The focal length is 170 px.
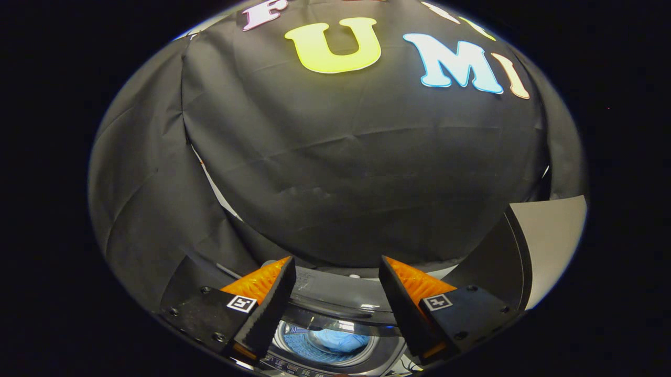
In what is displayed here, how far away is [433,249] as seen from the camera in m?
0.816

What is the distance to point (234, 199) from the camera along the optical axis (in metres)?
0.629

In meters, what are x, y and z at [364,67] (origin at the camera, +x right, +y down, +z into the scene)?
(0.075, -0.466, 0.395)

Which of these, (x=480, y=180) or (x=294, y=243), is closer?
(x=480, y=180)

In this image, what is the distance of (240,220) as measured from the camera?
659mm

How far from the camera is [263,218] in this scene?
0.708m

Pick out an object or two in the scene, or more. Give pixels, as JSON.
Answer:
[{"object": "washing machine", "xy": [335, 314]}]

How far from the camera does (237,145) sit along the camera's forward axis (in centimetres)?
51.8

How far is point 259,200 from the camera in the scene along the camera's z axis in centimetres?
65.5

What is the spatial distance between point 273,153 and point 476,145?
75.5 cm

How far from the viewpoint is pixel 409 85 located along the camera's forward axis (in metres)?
0.410

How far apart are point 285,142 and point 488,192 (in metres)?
0.868

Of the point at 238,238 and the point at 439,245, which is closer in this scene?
the point at 238,238

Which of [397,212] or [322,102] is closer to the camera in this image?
[322,102]

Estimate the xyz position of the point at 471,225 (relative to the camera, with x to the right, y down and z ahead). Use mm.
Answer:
(659, 173, 676)

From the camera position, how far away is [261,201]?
66.0 centimetres

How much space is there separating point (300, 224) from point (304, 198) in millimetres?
156

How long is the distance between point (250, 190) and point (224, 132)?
0.289 m
